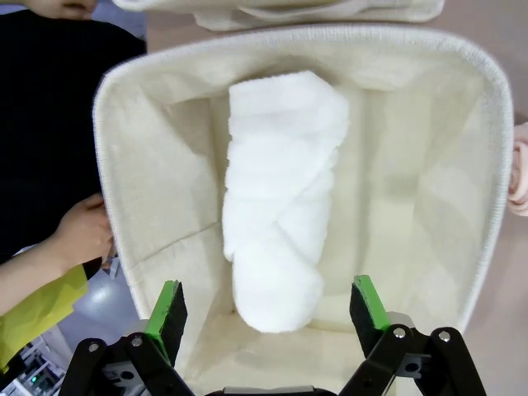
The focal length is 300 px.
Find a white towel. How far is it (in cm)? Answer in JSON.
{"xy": [276, 206], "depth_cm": 20.6}
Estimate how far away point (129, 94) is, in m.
0.157
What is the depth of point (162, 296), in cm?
12.5
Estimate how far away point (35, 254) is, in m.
0.354
